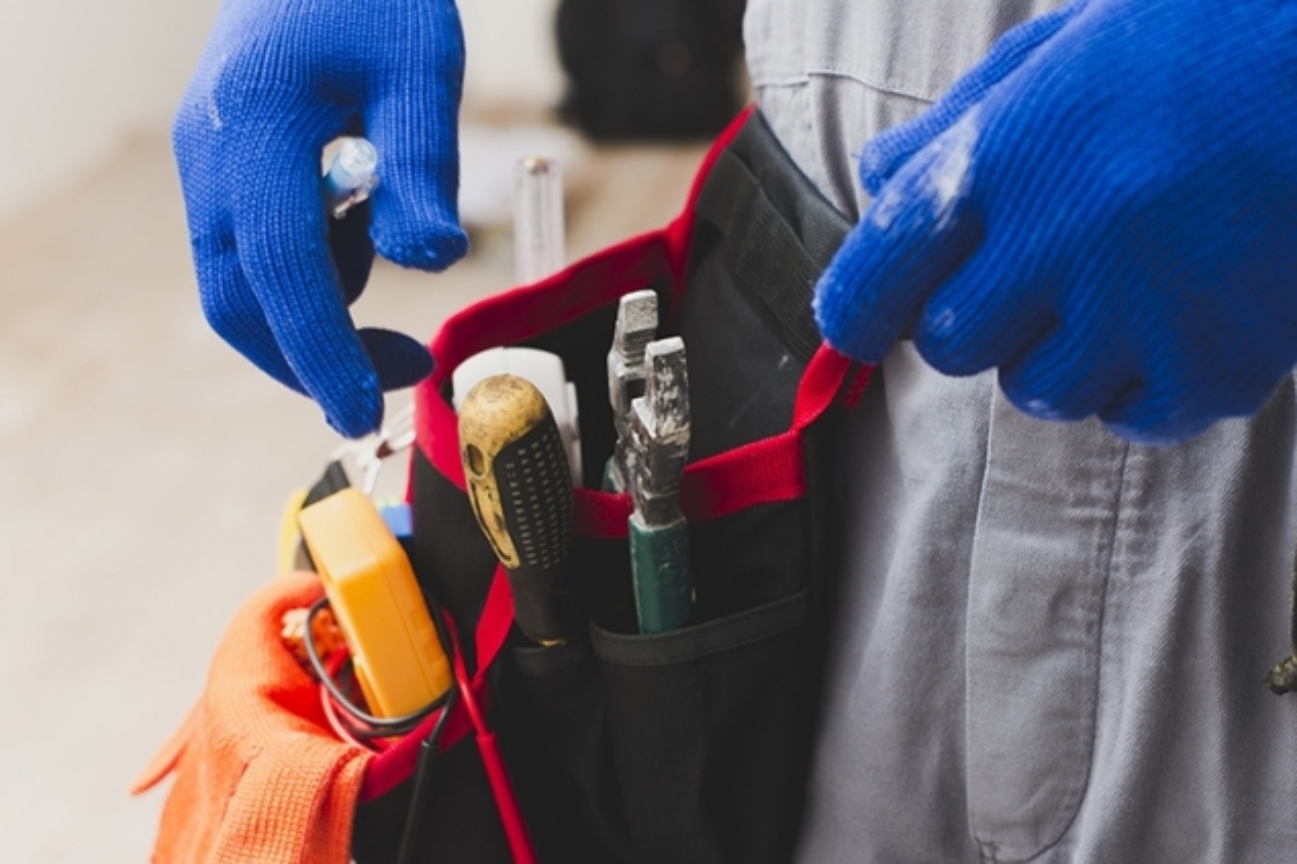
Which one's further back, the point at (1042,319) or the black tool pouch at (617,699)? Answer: The black tool pouch at (617,699).
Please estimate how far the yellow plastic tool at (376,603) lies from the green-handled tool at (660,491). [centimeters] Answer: 12.2 cm.
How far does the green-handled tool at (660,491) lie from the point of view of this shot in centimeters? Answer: 71.5 cm.
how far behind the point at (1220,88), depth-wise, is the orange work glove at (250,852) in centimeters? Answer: 18.0 cm.
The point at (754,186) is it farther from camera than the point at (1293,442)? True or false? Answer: True.
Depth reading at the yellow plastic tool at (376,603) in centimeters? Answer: 76.9 cm.
